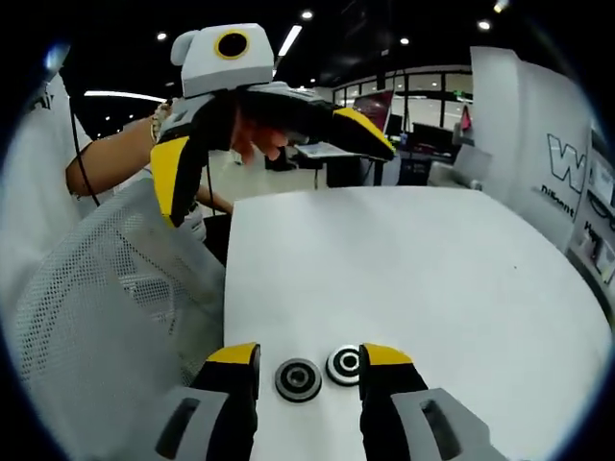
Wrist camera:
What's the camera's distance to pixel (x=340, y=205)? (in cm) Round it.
Roughly 50 cm from the viewpoint.
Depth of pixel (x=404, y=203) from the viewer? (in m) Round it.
0.53 m or so.
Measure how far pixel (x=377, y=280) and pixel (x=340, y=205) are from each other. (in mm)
I'd say 266 mm.
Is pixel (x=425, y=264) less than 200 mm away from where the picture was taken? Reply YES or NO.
NO
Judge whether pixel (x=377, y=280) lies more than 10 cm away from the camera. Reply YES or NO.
YES
